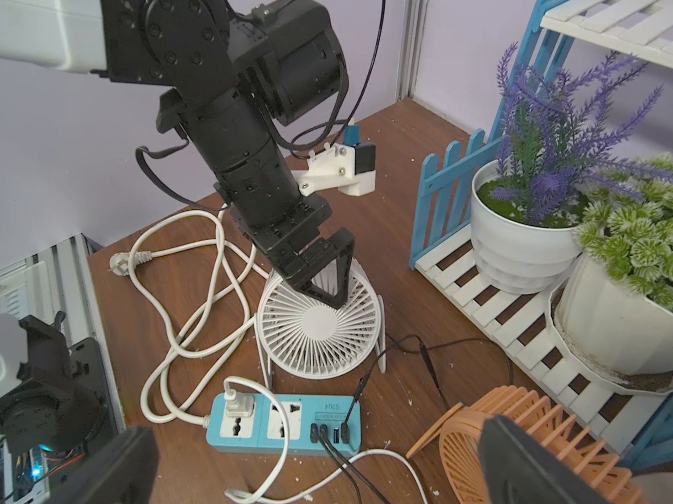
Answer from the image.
To stop the small orange fan at pixel <509, 401> from being pushed sideways into the teal power strip at pixel <253, 434>, which side of the small orange fan at pixel <509, 401> should a stopper go on, left or right, as the camera sees it?
Left
Suppose a toss meant for the white fan at pixel <316, 341> hit the small orange fan at pixel <509, 401> instead. Did it go wide to the left or right of the target, as seen by the camera?
Right
